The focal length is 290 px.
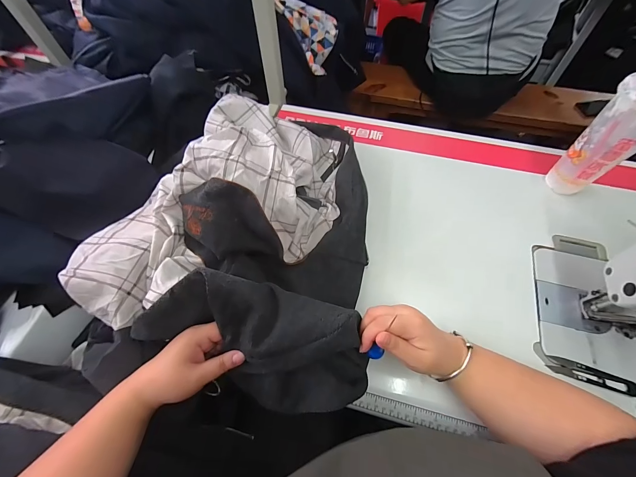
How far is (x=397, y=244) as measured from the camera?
482 millimetres

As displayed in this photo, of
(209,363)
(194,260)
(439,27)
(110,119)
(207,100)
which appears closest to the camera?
(209,363)

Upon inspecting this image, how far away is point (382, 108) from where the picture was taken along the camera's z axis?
3.930 feet

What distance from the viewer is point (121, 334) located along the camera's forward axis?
328 mm

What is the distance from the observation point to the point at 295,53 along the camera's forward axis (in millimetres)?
646

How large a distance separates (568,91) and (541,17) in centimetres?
40.0

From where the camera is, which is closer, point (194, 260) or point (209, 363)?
point (209, 363)

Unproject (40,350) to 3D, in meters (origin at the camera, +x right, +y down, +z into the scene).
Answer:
(-0.407, 0.164, 0.417)

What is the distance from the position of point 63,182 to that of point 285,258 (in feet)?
1.151

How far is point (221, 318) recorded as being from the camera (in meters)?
0.311

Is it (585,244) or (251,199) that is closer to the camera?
(251,199)

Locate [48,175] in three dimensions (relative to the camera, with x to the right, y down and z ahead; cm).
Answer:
(-38.4, -8.9, 40.6)

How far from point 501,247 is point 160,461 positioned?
0.564 meters

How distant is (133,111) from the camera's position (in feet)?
1.734

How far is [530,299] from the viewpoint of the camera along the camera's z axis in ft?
1.388

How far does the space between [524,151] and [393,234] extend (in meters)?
0.327

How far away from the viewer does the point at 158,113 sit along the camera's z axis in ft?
1.815

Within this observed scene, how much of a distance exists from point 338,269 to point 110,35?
0.723 meters

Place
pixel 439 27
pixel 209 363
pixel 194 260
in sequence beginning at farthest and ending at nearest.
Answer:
1. pixel 439 27
2. pixel 194 260
3. pixel 209 363

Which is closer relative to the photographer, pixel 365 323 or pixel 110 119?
pixel 365 323

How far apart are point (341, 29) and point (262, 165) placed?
0.528 metres

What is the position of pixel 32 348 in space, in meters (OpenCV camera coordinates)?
(-0.410, 0.157, 0.408)

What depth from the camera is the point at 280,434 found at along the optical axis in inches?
22.24
